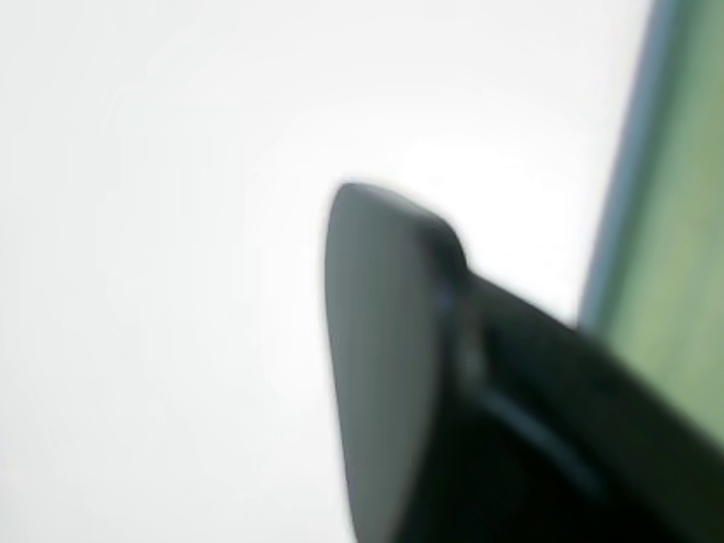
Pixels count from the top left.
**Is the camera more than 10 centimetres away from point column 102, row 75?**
Yes

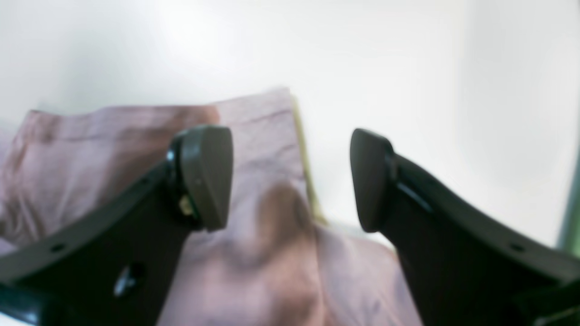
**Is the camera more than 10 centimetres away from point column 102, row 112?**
Yes

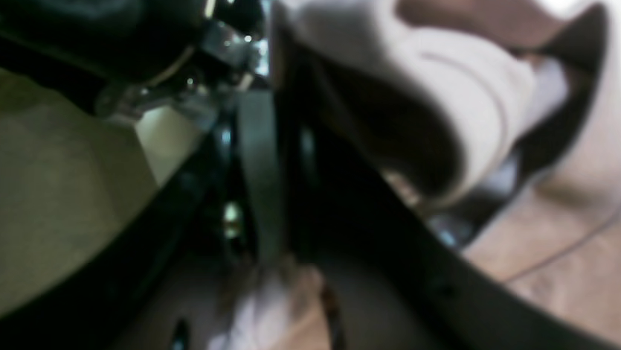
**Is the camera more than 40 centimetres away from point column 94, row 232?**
Yes

